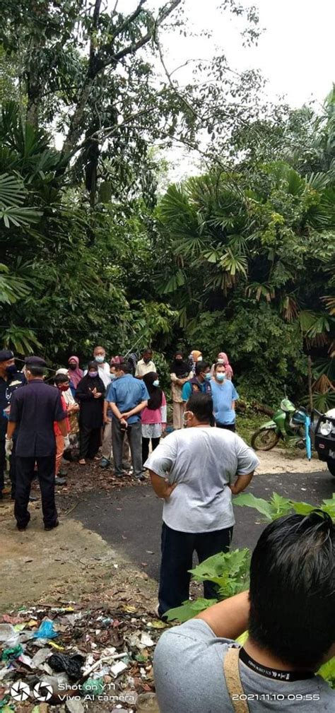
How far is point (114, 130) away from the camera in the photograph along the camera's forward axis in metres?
9.90

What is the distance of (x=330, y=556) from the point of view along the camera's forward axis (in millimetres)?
1089

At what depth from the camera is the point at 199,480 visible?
318 cm

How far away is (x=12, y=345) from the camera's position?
320 inches

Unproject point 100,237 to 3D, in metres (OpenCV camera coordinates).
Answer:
(-1.37, -2.42, 10.85)

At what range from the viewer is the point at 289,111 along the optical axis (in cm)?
1030

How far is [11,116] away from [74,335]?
372cm

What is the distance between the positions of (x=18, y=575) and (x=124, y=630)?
131 centimetres

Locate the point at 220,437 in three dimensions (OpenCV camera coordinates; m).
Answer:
(0.32, 0.49, 3.25)

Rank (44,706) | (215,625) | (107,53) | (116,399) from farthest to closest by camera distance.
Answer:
(107,53) > (116,399) > (44,706) > (215,625)

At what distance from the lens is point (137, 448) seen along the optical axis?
7074 millimetres

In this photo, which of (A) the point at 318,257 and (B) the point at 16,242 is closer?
(B) the point at 16,242

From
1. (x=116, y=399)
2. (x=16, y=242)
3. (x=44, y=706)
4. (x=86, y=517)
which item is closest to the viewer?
(x=44, y=706)

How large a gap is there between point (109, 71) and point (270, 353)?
654 centimetres

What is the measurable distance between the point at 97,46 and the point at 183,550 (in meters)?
8.93

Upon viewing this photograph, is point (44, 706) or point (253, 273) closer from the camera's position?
point (44, 706)

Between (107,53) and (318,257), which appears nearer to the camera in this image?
(107,53)

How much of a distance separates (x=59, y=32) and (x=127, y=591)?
699 centimetres

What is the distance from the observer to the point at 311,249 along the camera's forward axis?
456 inches

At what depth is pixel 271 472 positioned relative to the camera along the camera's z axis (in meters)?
8.00

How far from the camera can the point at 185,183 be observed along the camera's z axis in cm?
1276

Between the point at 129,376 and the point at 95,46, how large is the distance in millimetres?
6088

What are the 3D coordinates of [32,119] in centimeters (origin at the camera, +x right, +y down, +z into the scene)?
(-251, -441, 997)
